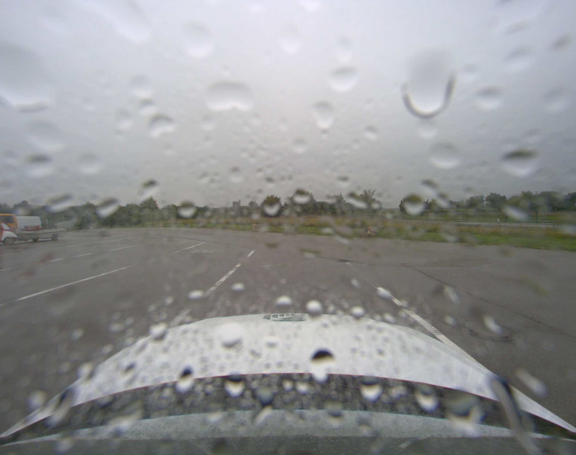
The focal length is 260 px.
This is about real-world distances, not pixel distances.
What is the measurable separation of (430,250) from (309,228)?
11309 mm

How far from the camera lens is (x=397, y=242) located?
12.5 m

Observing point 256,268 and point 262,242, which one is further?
point 262,242

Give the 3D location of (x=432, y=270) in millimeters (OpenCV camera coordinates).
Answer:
(3824, 1111, 7044)

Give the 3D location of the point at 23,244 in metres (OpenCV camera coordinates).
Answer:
(-16.98, 1.08, 16.28)

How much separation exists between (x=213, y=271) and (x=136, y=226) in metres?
62.1

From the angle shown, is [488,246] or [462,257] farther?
[488,246]

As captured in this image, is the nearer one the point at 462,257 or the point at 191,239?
the point at 462,257

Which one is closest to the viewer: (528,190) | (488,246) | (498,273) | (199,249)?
(498,273)

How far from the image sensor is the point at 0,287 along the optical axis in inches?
227

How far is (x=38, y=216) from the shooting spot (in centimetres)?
4315

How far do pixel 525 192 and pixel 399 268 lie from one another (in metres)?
95.9

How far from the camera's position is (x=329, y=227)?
67.4ft

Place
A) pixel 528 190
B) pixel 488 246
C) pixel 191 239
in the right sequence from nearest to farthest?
pixel 488 246
pixel 191 239
pixel 528 190

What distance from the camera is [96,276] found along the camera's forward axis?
22.5 ft

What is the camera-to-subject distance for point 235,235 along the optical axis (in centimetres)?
1966

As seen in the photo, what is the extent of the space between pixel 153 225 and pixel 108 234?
22185 mm

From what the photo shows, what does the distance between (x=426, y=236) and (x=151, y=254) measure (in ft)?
44.6

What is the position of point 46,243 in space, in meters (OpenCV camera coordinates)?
(-15.27, 0.99, 16.11)

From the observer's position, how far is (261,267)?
312 inches

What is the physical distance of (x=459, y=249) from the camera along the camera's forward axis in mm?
10157

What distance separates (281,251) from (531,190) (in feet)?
317

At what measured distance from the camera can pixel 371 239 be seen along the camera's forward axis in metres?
14.6
